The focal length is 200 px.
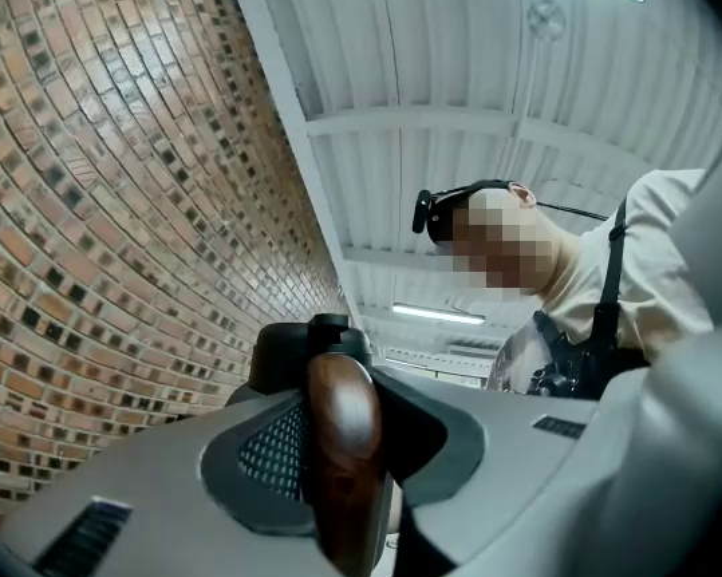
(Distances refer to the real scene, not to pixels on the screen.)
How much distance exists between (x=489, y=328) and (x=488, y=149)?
3384mm

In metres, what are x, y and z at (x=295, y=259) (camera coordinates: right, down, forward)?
(-0.444, -0.197, 1.306)

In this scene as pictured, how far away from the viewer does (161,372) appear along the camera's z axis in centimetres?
50.1

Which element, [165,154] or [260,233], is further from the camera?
[260,233]

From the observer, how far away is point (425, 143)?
1.25 metres

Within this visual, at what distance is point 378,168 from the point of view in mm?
1510

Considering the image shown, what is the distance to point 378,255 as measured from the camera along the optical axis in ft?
7.96

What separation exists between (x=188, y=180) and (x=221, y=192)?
0.519ft

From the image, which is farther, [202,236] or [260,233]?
[260,233]

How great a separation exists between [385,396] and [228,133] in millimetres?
989

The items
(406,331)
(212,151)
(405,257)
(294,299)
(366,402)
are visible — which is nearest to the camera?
(366,402)

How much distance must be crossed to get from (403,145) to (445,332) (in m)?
3.60

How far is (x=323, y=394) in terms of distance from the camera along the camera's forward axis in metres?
0.08

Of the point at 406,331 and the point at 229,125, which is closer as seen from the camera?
the point at 229,125

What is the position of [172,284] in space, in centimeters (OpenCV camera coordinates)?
(-64.0, 0.3, 51.9)

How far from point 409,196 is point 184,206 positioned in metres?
1.69

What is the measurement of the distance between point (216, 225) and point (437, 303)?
3269 millimetres

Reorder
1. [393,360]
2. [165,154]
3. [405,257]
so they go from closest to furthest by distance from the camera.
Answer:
[165,154] → [405,257] → [393,360]

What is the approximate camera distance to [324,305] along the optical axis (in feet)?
6.63

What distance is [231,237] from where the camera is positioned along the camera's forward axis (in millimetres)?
744

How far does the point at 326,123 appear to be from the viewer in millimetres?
1073

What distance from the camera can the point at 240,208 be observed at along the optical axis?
2.476 ft

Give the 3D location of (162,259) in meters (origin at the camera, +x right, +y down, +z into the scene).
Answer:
(-0.636, -0.080, 0.467)
